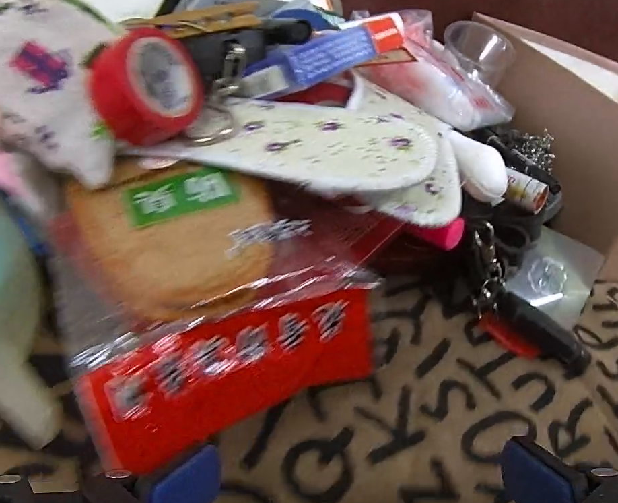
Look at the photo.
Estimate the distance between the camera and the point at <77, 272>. 0.168 m
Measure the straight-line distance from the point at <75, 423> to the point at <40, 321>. 0.061 m
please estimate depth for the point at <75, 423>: 0.176 m
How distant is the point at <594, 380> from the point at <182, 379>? 0.225 m
